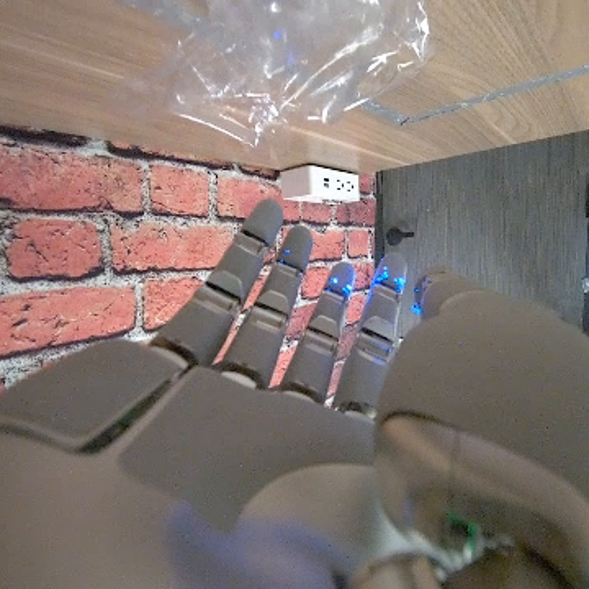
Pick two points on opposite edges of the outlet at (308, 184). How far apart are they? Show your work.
True span ≈ 14.3 cm
Edge pixels: (280, 184), (357, 184)
Span in pixels = 357 - 280 = 77 px
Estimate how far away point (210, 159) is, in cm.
52.9
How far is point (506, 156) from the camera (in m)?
1.608
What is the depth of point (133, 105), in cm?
32.9
